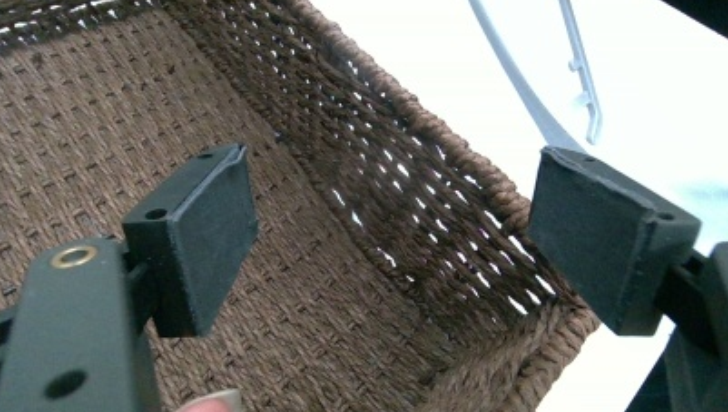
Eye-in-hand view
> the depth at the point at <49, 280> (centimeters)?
6.4 centimeters
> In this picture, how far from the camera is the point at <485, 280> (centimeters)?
17.2 centimeters
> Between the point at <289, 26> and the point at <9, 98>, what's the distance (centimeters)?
21.1 centimeters
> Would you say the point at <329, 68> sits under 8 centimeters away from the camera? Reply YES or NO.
NO
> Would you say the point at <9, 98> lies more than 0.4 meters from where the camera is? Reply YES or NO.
NO
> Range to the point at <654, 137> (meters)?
0.355 meters
